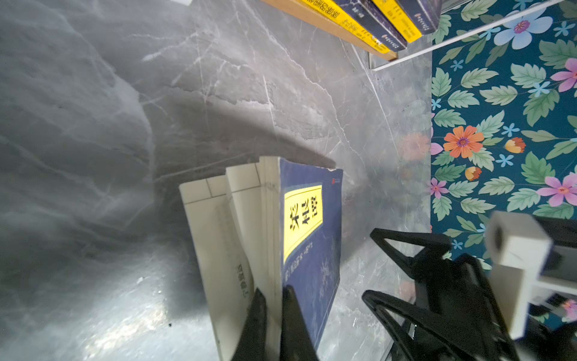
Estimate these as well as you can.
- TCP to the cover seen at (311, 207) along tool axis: 2.0 in
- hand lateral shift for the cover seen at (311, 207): right: 1.0 in
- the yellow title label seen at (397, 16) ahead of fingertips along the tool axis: 6.0 in
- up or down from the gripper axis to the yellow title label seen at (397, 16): up
